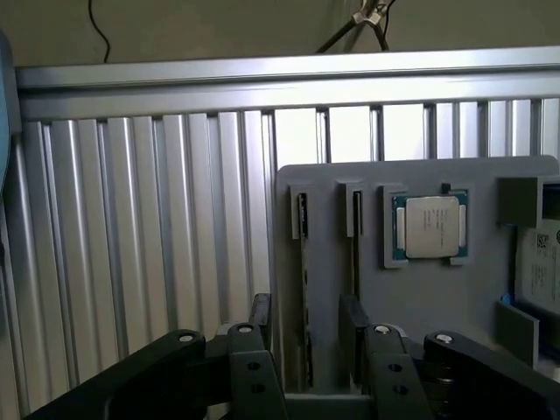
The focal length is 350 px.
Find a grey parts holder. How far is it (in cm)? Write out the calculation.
Position in the image: (333, 235)
Edges: (276, 280), (509, 271)
Apparent size = √((509 - 276)² + (280 - 271)²) = 233 px
True size ≈ 17.5 cm
Distance from the camera = focal length · true size / apparent size = 350 · 17.5 / 233 = 26.3 cm
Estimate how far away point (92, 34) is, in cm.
107.7
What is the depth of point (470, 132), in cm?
25.4
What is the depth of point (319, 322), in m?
0.26
